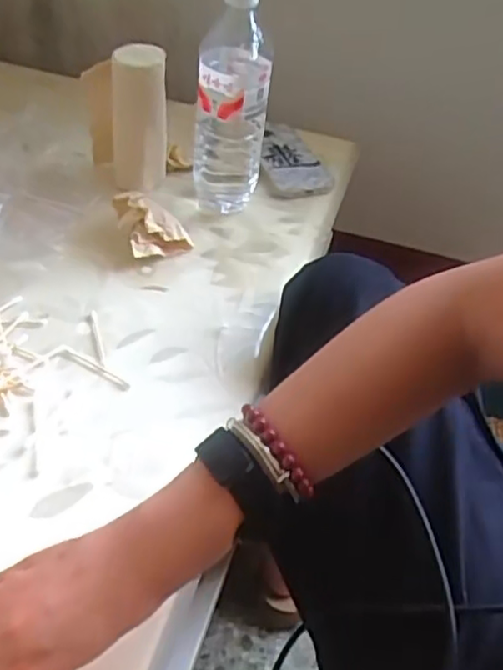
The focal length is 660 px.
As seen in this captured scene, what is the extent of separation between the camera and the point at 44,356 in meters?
0.532

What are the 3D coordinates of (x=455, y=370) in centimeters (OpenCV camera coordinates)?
(10.4, 1.8, 34.4)

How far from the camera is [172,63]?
90.7cm

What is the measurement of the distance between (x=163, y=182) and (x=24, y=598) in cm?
47.9

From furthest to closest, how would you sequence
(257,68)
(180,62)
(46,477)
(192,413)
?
(180,62), (257,68), (192,413), (46,477)

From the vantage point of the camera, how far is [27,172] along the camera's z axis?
2.258ft

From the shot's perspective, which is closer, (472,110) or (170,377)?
(170,377)

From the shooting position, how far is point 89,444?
1.584 feet

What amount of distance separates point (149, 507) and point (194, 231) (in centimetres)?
35.9

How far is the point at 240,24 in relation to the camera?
22.03 inches

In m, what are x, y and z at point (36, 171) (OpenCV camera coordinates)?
(-0.230, -0.175, 0.696)

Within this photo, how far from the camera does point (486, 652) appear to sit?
1.280 ft

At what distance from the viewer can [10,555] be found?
0.417 m

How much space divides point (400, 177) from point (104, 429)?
555 mm

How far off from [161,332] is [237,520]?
0.822 feet

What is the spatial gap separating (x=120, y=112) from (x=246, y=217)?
16.1 centimetres

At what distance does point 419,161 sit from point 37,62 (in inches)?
23.89

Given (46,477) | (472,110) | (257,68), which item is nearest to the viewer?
(46,477)

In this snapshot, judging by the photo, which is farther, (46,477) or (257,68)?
(257,68)

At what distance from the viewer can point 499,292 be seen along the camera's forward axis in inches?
13.14

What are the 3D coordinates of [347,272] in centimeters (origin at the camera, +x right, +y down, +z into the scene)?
(7.7, -5.0, 53.8)

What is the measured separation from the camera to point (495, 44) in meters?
0.565

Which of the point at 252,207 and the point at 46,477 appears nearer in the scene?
the point at 46,477
